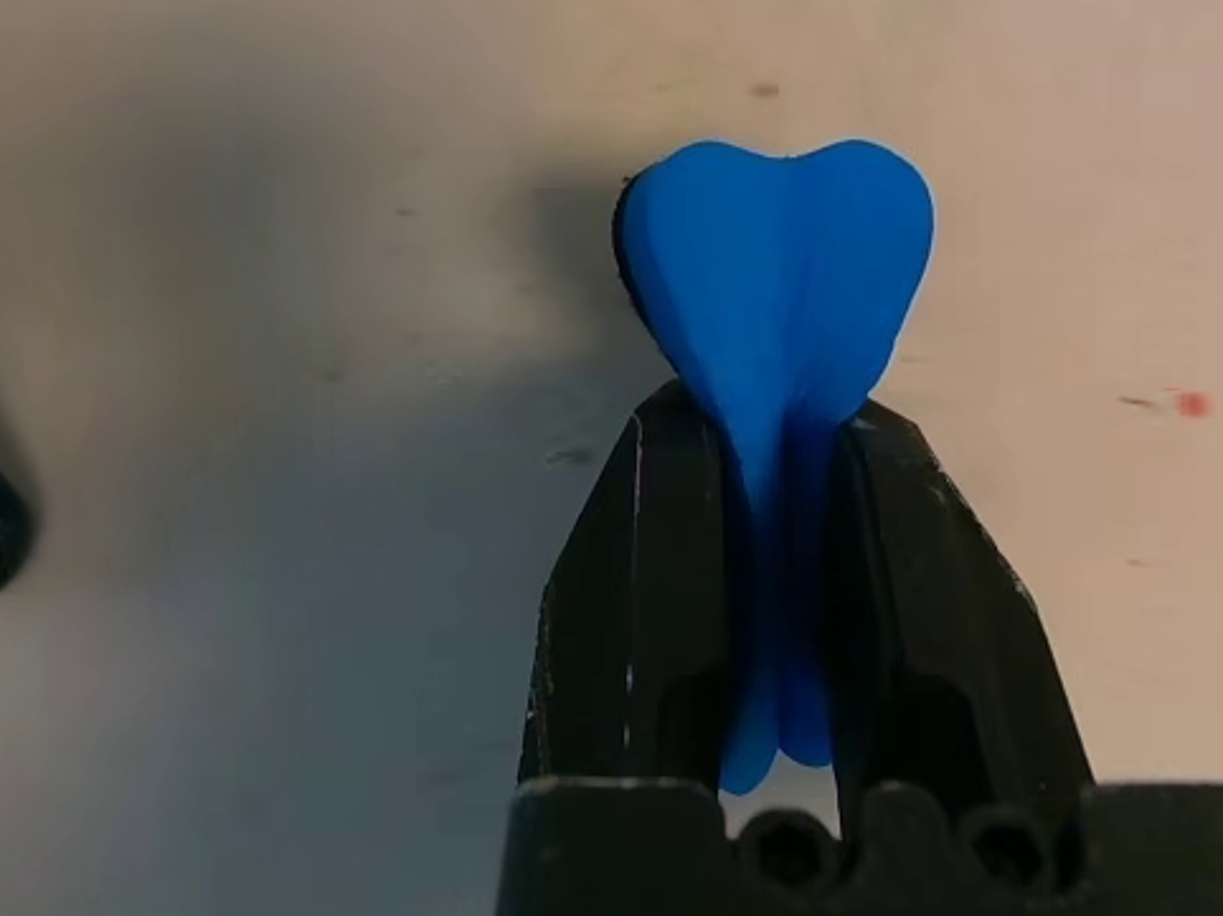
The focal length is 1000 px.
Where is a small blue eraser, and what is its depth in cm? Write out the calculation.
Location: (787, 285)
Endpoints: (775, 159), (785, 753)
Size in pixels = √((785 − 775)² + (753 − 159)²) = 594 px
Real size ≈ 6.6 cm
Distance from the camera = focal length × real size / size in pixels = 1000 × 6.6 / 594 = 11.1 cm
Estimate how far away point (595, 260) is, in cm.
14.8
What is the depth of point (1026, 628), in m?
0.08
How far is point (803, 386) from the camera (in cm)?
10.7
